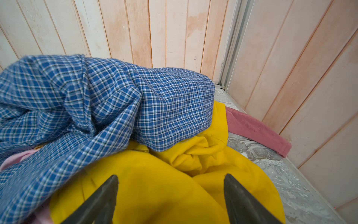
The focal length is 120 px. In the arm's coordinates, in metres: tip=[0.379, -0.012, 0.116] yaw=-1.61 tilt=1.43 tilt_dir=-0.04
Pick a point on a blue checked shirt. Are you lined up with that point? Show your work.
Blue checked shirt: at (97, 100)
Where the gripper would land if lowered vertically: (168, 197)
Offset right in the image ~ -0.064 m
Offset up in the image ~ 0.050 m
Image right, in the arm's axes = (cos(yaw), sin(yaw)) = (cos(-1.61), sin(-1.61)) = (-0.039, -0.999)
Image up, in the arm's axes = (-sin(yaw), cos(yaw)) = (0.999, -0.039)
Move = offset right * image right + offset up * image up = -0.064 * (-0.039, -0.999) + 0.050 * (0.999, -0.039) = (0.052, 0.062) m
New position = tip + move = (0.379, -0.012) + (0.052, 0.062) = (0.431, 0.050) m
Distance to move = sqrt(0.052**2 + 0.062**2) = 0.081 m
Lined up (within 0.02 m)? 0.081 >= 0.02, so no
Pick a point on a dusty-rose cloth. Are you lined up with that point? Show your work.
Dusty-rose cloth: at (255, 129)
Where the gripper would land if lowered vertically: (168, 197)
Offset right in the image ~ 0.184 m
Offset up in the image ~ 0.143 m
Image right, in the arm's axes = (cos(yaw), sin(yaw)) = (cos(-1.61), sin(-1.61)) = (-0.039, -0.999)
Image up, in the arm's axes = (-sin(yaw), cos(yaw)) = (0.999, -0.039)
Move = offset right * image right + offset up * image up = 0.184 * (-0.039, -0.999) + 0.143 * (0.999, -0.039) = (0.136, -0.189) m
New position = tip + move = (0.379, -0.012) + (0.136, -0.189) = (0.515, -0.201) m
Distance to move = sqrt(0.136**2 + (-0.189)**2) = 0.233 m
Lined up (within 0.02 m)? 0.233 >= 0.02, so no
